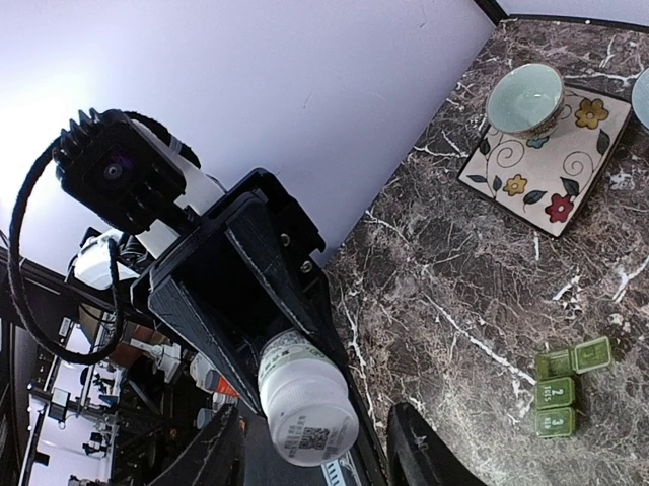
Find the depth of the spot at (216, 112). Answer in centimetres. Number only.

58.0

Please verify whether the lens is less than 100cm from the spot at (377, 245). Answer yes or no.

yes

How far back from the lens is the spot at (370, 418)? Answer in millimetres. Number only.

463

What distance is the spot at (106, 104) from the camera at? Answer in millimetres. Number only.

513

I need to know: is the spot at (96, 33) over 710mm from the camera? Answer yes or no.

no

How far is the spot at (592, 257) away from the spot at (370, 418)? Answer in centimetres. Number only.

36.8

